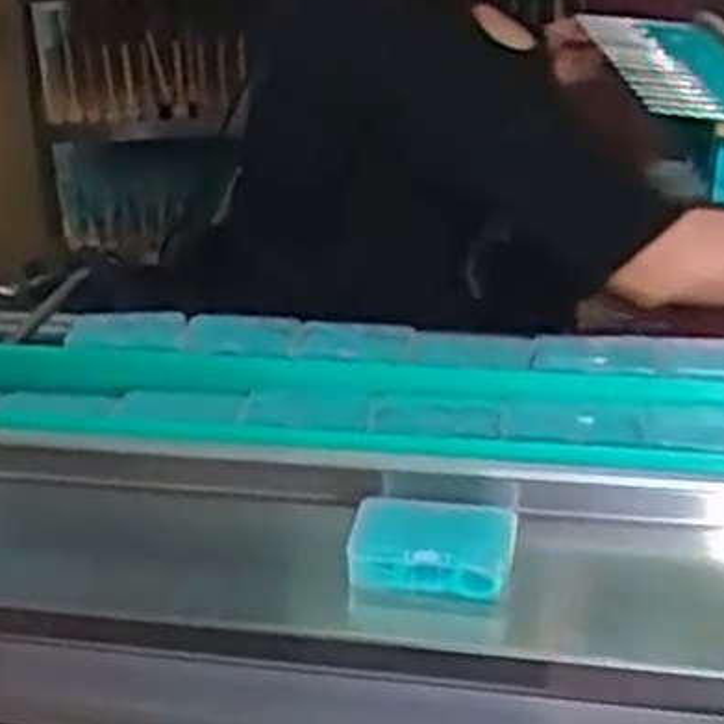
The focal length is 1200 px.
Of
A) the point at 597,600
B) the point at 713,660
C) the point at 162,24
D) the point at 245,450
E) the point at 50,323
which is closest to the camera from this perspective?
the point at 713,660

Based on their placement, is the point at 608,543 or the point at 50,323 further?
the point at 50,323

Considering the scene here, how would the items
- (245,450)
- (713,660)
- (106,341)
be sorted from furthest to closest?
(106,341), (245,450), (713,660)

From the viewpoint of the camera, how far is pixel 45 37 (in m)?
2.11

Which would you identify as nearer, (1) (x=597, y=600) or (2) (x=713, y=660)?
(2) (x=713, y=660)

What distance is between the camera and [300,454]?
70.2cm

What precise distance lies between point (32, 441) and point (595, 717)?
0.37 m

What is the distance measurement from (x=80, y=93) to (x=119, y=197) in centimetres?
18.9

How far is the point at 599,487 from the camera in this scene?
0.68m

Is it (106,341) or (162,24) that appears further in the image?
(162,24)

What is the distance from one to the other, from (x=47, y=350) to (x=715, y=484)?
17.80 inches

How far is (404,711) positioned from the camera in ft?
1.94

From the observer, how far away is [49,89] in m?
2.11

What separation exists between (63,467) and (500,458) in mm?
262

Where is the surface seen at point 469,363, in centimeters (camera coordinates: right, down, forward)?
(7.1, 0.2, 81.2)

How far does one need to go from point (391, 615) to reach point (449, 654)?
37mm

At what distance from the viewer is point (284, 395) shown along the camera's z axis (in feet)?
2.60

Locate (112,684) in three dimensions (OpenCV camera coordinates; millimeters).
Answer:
(-131, 169, 616)

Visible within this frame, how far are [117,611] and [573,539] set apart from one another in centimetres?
25.7

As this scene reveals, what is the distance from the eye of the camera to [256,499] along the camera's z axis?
697mm

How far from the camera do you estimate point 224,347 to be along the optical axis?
863 mm

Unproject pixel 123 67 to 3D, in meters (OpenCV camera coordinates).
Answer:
(-0.403, -0.494, 2.041)

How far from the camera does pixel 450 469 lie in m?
0.69
